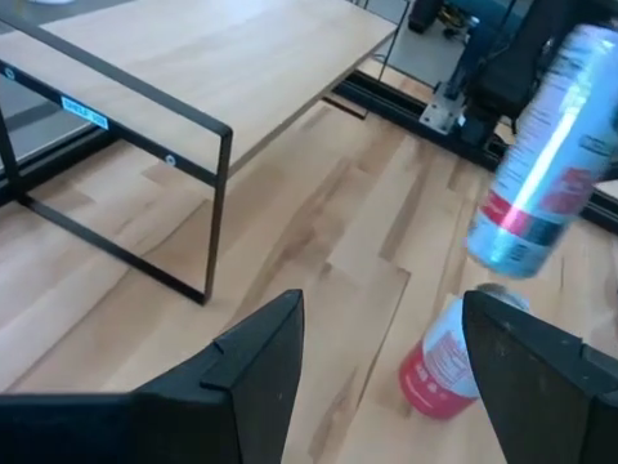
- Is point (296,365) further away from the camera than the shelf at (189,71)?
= No.
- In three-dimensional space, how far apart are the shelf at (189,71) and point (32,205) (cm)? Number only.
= 19.6
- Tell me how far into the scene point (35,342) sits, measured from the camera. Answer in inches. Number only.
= 12.8
